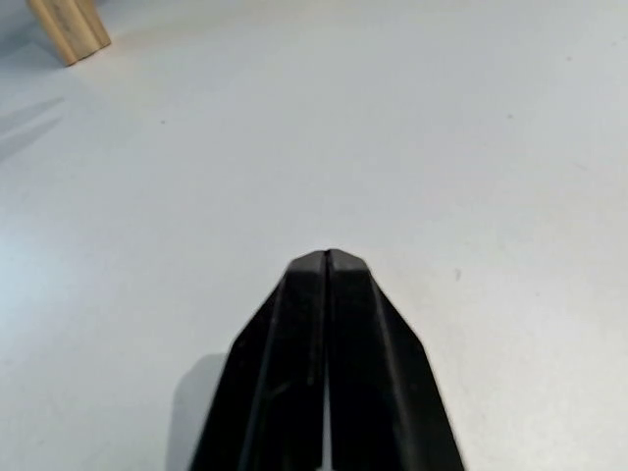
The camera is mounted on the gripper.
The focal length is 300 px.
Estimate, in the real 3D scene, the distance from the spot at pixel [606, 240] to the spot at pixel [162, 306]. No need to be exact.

16 cm

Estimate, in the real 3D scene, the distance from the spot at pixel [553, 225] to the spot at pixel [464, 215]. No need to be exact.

3 cm

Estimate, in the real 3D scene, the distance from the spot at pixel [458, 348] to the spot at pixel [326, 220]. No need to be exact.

7 cm

